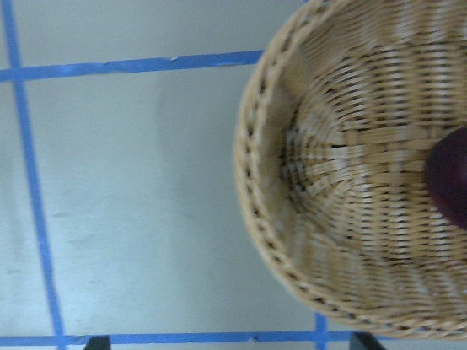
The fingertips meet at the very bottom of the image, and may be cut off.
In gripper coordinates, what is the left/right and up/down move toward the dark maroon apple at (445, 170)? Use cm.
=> right: 16.0 centimeters, up: 6.7 centimeters
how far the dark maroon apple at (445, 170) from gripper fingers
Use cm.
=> 21.1 centimeters
